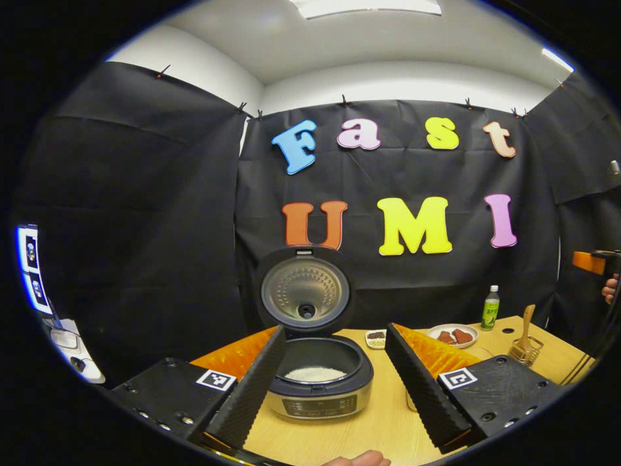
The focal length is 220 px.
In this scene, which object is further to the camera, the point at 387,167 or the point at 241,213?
the point at 241,213

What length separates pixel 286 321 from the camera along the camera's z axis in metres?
0.450

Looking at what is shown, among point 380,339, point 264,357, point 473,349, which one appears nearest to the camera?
point 264,357

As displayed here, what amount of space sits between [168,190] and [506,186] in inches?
61.21

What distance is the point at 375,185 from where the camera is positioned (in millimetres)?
931

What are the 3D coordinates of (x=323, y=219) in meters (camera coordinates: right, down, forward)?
(0.057, -0.072, 0.977)

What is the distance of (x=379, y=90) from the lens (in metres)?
1.313

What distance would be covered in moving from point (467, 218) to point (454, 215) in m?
0.069

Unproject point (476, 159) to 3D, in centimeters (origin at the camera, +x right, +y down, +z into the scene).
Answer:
(81.0, -43.9, 75.2)

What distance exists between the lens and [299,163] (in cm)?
103.6

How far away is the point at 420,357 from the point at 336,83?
85.86 inches

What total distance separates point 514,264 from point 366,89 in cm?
180.9

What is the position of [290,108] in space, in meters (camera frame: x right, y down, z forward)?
(-0.157, -0.878, 1.109)

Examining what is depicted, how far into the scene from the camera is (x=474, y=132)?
75.4 centimetres

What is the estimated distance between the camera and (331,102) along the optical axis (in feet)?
3.390

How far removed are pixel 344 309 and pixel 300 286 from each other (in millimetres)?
117

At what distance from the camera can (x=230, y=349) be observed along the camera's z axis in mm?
102

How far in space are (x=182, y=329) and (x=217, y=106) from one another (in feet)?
4.147

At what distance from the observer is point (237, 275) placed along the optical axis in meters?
1.031

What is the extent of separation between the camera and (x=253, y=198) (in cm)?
105.6

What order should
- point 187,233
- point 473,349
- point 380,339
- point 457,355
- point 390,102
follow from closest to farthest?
point 457,355, point 473,349, point 380,339, point 187,233, point 390,102

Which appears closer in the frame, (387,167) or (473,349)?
(473,349)

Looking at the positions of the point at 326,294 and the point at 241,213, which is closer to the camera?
the point at 326,294
